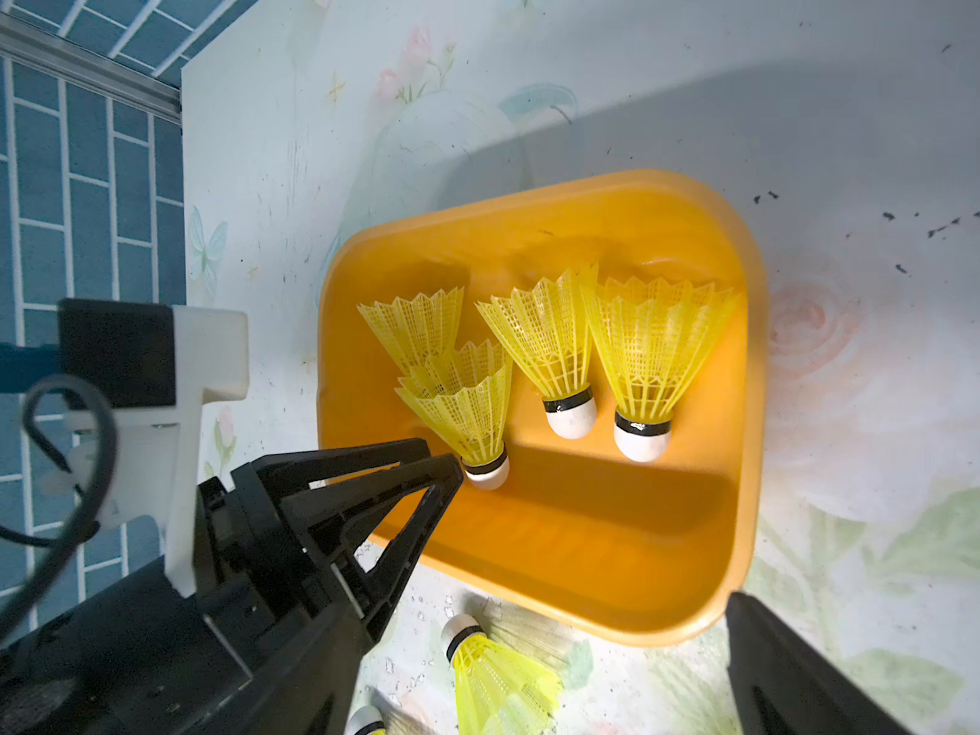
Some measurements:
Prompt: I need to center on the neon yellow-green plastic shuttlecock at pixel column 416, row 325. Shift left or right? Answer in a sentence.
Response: I'm going with left.

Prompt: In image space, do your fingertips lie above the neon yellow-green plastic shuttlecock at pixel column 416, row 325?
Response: Nope.

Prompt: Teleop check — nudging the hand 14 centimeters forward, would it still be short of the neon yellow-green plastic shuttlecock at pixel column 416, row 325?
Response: yep

